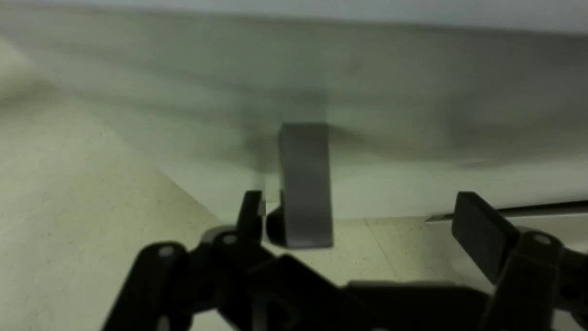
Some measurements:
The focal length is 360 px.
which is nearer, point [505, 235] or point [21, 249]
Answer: point [505, 235]
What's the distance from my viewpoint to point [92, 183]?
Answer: 82.8 cm
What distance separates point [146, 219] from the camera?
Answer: 84.0 cm
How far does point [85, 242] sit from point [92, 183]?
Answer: 13.4 cm
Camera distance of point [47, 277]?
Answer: 78.0 cm
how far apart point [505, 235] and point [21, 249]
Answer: 95.3 cm
